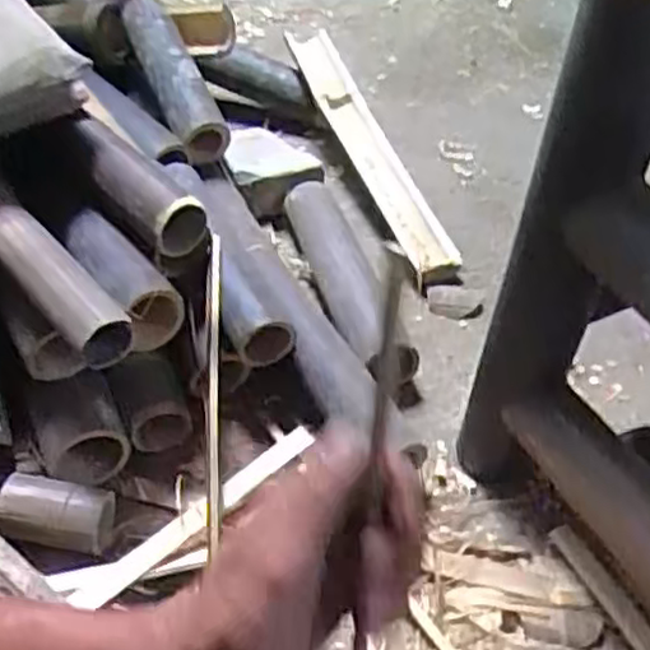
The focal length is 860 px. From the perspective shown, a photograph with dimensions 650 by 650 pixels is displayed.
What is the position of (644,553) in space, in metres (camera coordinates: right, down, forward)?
(0.246, 0.176, 0.664)

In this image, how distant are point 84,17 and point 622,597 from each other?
0.929m

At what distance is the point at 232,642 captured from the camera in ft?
1.163

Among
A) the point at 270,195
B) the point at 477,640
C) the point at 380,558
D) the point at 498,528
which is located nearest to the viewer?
the point at 380,558

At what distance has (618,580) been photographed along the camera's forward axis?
750 millimetres

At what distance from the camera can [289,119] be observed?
121.4 centimetres

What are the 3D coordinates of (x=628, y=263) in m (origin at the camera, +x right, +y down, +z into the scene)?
(0.219, -0.044, 0.630)

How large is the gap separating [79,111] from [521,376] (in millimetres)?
475

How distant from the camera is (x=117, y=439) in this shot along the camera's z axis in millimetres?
772

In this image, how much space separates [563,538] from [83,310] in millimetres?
464

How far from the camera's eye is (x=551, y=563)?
0.763 meters

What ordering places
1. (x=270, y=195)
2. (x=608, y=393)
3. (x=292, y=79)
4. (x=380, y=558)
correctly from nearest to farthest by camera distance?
(x=380, y=558) < (x=608, y=393) < (x=270, y=195) < (x=292, y=79)

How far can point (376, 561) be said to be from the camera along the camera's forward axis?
0.379 m

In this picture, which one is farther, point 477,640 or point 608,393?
point 608,393

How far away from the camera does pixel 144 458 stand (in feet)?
2.632

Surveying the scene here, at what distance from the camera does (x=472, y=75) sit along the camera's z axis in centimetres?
141.2

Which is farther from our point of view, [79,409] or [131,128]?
[131,128]

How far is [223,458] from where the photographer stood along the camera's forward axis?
0.826 meters

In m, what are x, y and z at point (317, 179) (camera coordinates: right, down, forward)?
(-0.009, -0.183, 1.085)

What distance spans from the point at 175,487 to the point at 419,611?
24.6cm

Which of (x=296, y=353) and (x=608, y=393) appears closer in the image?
(x=296, y=353)

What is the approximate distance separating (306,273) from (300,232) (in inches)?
3.75

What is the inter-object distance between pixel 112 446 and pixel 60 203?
0.225 metres
